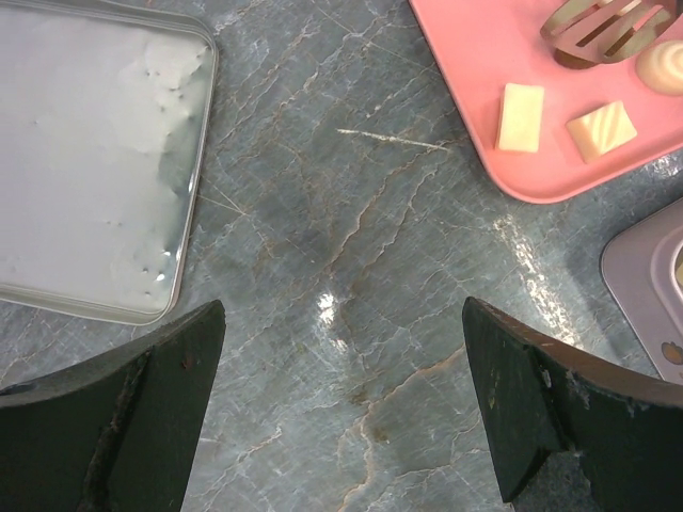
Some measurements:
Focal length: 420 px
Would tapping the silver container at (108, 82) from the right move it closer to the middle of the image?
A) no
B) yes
A) no
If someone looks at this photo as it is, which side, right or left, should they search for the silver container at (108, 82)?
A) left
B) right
A) left
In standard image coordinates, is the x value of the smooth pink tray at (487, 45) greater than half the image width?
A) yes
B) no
A) yes
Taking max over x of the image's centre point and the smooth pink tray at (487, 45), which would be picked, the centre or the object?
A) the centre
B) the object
B) the object
